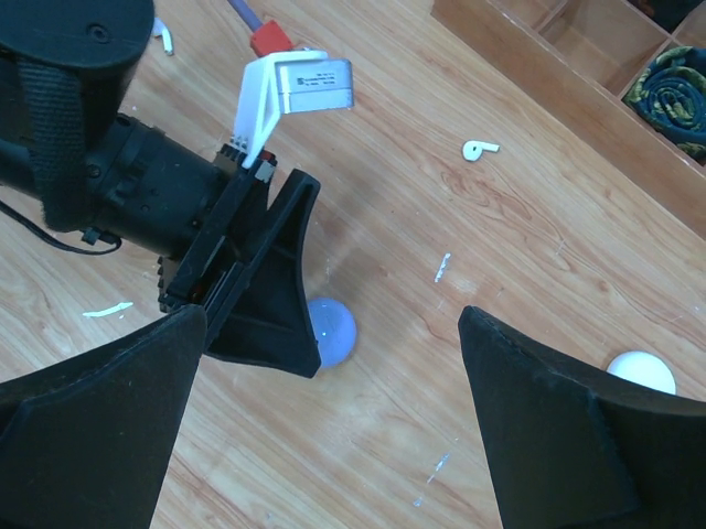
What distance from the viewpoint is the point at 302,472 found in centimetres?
29.4

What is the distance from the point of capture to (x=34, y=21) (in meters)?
0.12

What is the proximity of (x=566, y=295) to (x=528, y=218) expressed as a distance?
2.72 inches

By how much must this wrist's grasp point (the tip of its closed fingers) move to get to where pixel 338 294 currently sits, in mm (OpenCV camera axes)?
(-2, 5, 175)

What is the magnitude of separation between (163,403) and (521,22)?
1.213ft

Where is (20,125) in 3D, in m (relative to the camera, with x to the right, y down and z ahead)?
(-0.110, -0.046, 0.142)

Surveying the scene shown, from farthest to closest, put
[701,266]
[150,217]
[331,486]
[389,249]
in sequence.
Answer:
[701,266], [389,249], [331,486], [150,217]

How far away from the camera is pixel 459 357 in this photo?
12.72 inches

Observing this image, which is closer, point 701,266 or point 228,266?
point 228,266

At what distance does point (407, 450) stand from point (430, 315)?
0.322ft

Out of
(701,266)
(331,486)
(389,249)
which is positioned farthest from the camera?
(701,266)

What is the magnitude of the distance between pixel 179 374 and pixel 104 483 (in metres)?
0.04

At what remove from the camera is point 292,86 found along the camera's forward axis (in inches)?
8.01

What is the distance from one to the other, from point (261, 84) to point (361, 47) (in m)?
0.21

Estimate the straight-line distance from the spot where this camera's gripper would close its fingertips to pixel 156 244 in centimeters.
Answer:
10.8

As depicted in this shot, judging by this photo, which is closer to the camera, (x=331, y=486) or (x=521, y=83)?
(x=331, y=486)

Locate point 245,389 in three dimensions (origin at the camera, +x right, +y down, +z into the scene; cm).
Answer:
(-7.4, 9.0, 30.2)

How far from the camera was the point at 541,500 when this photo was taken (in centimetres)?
8.9

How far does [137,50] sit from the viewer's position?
0.435ft

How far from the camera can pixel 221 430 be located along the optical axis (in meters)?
0.29

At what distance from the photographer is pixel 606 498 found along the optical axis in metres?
0.07

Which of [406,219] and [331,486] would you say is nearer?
[331,486]

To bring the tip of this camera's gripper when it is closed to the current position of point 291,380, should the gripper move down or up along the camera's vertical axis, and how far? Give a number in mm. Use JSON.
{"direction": "down", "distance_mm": 66}

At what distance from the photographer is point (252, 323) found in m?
0.22

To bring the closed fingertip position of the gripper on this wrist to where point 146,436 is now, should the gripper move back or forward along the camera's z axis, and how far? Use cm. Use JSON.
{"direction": "back", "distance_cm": 4.1}

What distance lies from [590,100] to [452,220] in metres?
0.15

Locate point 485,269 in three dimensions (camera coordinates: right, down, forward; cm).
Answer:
(10.8, 0.6, 34.1)
